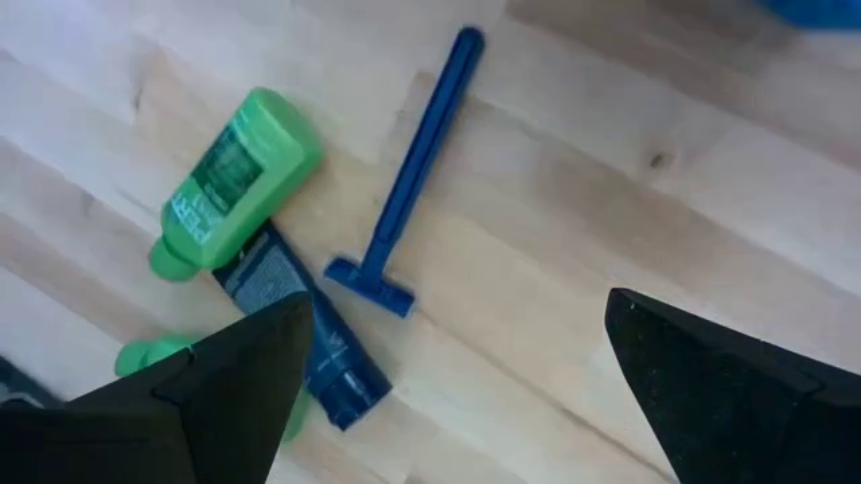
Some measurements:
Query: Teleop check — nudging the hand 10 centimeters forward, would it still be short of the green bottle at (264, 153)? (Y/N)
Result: N.
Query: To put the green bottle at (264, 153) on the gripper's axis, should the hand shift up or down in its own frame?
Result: Up.
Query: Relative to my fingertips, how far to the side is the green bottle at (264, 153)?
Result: Left: 7.3 centimeters.
